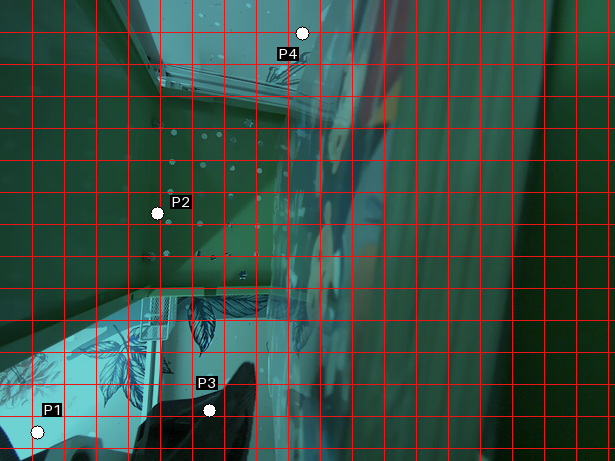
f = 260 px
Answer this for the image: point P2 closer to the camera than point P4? yes
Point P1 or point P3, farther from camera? point P1
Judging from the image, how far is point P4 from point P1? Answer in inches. 37.1 inches
